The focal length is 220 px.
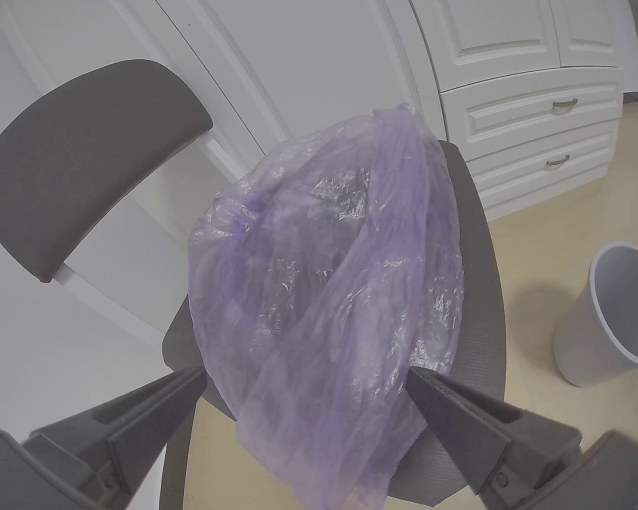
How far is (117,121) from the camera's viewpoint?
0.22 m

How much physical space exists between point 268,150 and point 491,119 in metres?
0.53

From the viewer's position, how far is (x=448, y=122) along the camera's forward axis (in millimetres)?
415

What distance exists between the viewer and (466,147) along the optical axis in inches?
17.92

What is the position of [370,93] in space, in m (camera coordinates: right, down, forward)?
(0.105, -0.319, 0.382)

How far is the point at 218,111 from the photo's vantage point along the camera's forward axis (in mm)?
383

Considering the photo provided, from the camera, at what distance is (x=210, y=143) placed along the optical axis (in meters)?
0.37

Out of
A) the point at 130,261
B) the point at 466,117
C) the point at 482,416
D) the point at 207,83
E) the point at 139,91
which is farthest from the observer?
the point at 130,261

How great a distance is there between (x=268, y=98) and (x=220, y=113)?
105 mm

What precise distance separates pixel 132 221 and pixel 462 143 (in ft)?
3.07

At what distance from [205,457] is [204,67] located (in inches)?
40.81

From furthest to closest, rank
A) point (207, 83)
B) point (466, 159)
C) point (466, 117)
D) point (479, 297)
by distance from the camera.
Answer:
point (466, 159) > point (466, 117) > point (207, 83) > point (479, 297)

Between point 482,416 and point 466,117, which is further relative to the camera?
point 466,117

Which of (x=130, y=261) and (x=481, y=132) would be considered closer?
(x=481, y=132)

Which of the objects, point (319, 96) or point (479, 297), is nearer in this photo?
point (479, 297)

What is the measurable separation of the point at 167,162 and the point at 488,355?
2.064 ft

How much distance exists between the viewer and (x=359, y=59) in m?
0.33

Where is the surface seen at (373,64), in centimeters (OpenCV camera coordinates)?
(10.8, -36.0, 34.1)

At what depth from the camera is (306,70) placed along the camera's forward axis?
0.35m

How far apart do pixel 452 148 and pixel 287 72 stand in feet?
1.05

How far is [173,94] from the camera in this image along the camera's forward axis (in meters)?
0.28

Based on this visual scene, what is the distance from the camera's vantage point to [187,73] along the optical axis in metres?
0.32

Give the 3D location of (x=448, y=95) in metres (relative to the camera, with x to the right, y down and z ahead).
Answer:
(0.276, -0.334, 0.372)
